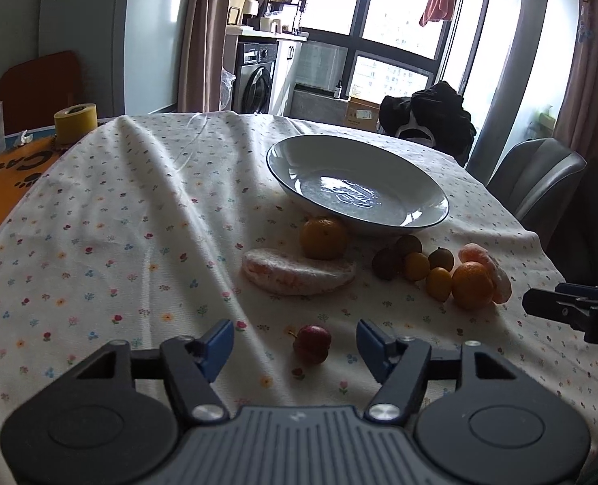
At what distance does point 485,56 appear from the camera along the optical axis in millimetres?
1294

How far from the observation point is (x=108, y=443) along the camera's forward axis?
0.133 ft

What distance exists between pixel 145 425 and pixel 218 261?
0.180 meters

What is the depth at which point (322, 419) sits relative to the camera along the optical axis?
5.6 centimetres

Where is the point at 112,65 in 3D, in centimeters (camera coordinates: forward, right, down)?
(69.7, -58.6, -56.9)

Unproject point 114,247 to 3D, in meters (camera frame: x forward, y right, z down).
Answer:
(0.215, -0.152, 0.003)

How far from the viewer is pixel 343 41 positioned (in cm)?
231.4

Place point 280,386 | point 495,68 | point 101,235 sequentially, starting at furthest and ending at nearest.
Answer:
point 495,68 > point 101,235 > point 280,386

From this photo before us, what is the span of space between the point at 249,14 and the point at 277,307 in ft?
7.371

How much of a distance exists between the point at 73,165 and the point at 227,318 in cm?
30.6

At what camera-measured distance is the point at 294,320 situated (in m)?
0.197

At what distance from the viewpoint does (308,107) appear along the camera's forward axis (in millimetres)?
2680

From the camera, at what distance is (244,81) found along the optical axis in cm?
156.0

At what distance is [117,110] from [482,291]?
1.058m

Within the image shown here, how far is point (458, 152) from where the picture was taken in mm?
1130

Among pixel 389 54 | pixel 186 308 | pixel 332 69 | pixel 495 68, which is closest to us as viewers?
pixel 186 308

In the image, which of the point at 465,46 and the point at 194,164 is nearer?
the point at 194,164

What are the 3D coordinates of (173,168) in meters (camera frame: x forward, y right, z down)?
(0.323, -0.146, -0.088)

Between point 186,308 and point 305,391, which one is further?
point 186,308

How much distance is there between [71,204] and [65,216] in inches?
0.85

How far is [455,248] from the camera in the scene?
30.4cm

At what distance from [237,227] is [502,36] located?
181.0 cm

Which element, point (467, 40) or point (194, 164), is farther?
point (467, 40)
